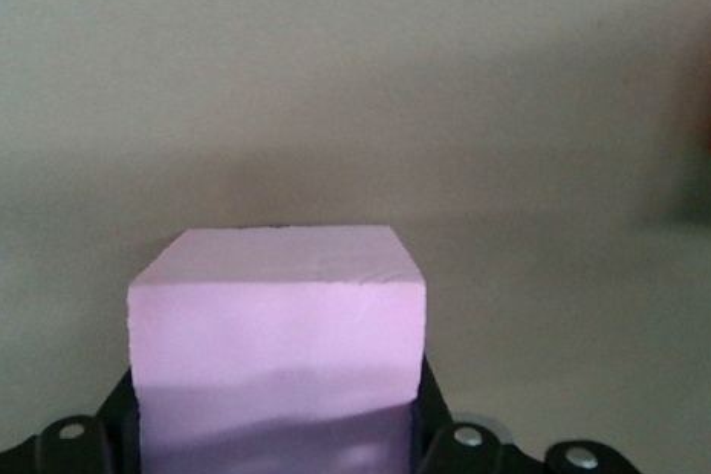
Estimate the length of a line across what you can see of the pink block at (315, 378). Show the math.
Real size ≈ 6.1 cm
Endpoints: (133, 378), (418, 378)
Size in the image = 418 - 133 = 285 px
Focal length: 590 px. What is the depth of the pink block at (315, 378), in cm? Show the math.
Distance = focal length · real size / size in the image = 590 · 6.1 / 285 = 12.6 cm
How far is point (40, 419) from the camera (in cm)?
19.3
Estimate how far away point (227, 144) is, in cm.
16.9
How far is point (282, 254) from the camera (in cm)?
14.6
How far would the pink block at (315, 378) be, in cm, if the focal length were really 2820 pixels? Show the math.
Distance = focal length · real size / size in the image = 2820 · 6.1 / 285 = 60.4 cm
